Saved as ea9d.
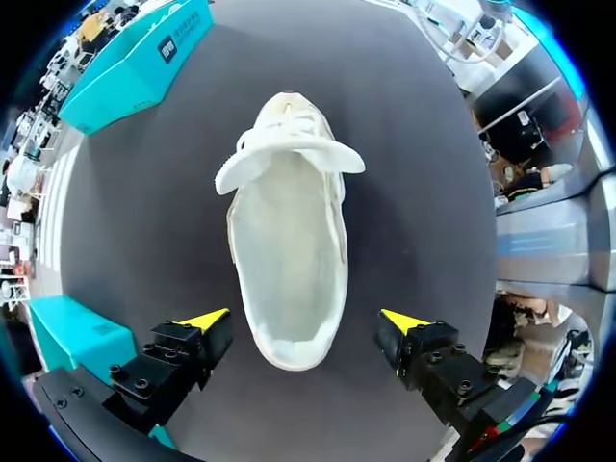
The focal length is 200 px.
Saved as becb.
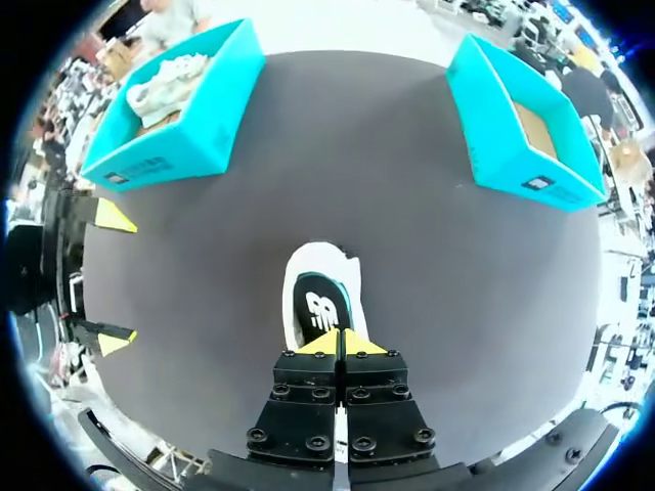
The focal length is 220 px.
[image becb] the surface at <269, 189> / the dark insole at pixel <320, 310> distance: 0.193 m.
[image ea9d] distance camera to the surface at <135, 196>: 0.234 m.
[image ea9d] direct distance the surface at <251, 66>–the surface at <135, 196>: 0.299 m.
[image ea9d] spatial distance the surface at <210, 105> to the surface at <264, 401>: 0.462 m.
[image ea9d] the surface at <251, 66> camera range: 0.263 m.
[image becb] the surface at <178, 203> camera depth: 0.290 m.
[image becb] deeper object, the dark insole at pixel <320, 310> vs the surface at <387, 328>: The surface at <387, 328>.
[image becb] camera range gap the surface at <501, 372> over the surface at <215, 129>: 0.041 m.
